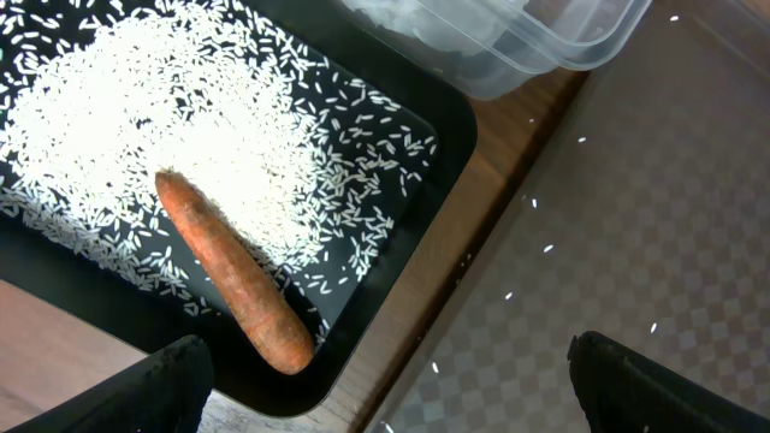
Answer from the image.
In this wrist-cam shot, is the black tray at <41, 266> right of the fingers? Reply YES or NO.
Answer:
NO.
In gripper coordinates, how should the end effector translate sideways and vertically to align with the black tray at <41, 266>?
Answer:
17.6 centimetres left, 3.7 centimetres down.
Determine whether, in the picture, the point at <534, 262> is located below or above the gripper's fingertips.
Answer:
Above.
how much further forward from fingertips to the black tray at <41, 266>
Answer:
9.4 centimetres.
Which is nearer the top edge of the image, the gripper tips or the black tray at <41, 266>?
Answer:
The black tray at <41, 266>.
